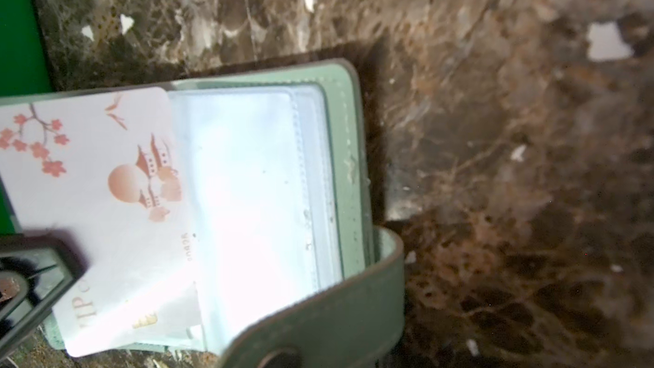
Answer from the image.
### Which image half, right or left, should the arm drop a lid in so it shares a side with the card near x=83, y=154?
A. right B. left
B

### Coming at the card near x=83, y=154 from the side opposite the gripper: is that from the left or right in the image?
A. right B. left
B

